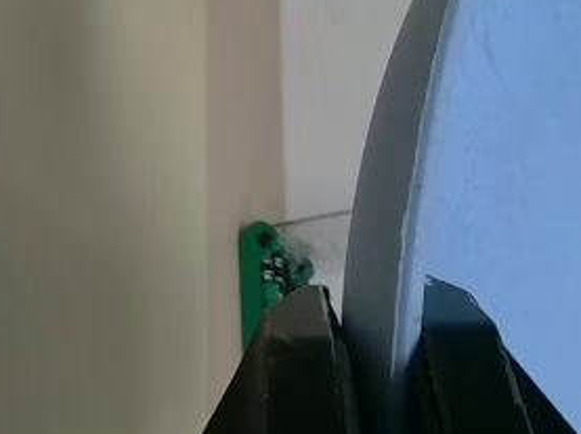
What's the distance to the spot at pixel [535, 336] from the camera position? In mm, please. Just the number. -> 130
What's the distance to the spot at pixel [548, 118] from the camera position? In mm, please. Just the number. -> 137
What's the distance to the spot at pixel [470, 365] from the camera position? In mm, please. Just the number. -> 73
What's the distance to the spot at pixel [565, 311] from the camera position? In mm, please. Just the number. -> 136
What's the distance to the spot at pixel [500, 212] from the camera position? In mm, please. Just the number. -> 126
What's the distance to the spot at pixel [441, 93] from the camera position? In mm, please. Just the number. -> 81
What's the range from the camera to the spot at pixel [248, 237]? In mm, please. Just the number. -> 553
